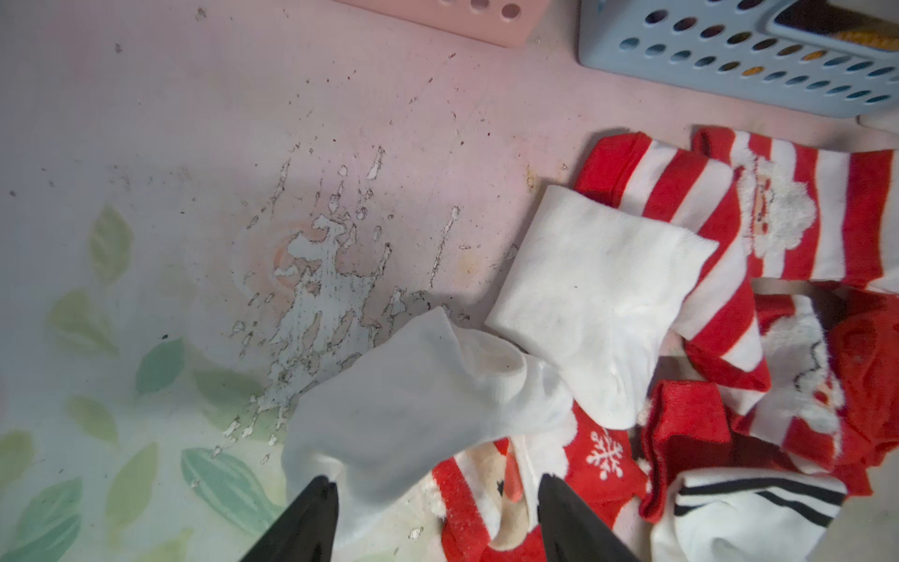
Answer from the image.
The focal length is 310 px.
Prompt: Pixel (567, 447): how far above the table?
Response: Its height is 0.9 inches.

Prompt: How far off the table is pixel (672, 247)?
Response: It's 1.4 inches up.

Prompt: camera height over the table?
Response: The camera is at 6.2 inches.

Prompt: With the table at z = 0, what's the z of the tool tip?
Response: I'd estimate 2.6 inches.

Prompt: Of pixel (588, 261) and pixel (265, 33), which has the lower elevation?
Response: Pixel (265, 33) is lower.

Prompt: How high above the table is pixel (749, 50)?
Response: Its height is 1.4 inches.

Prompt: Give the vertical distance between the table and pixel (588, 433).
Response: It's 1.0 inches up.

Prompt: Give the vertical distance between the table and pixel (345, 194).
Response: It's 0.0 inches up.

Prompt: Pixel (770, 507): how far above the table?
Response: Its height is 1.1 inches.

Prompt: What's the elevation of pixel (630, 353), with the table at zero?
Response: Its height is 1.1 inches.

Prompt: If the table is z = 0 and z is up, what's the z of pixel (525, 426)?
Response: Its height is 1.6 inches.

